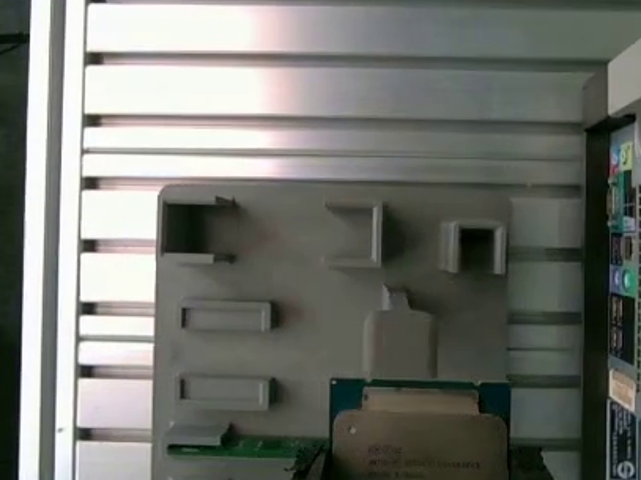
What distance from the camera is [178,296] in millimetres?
398

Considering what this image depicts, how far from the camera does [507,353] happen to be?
38.2 cm

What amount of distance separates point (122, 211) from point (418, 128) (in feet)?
0.640

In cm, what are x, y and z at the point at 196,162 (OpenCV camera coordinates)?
(-7.8, -4.9, 40.4)

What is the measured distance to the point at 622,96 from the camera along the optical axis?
0.301 meters

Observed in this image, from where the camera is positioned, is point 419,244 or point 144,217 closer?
point 419,244

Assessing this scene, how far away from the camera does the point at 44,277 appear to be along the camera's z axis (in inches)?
16.33

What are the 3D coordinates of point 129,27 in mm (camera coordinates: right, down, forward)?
(-121, -136, 408)

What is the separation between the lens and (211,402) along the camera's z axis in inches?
15.09

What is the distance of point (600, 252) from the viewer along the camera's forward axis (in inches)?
14.10

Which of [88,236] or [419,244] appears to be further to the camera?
[88,236]

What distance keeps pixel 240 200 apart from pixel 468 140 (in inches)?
5.81

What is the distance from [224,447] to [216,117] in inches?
7.95

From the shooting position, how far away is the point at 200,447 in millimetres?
374

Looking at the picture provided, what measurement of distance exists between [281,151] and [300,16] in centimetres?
8.7

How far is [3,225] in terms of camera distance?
51.41 inches
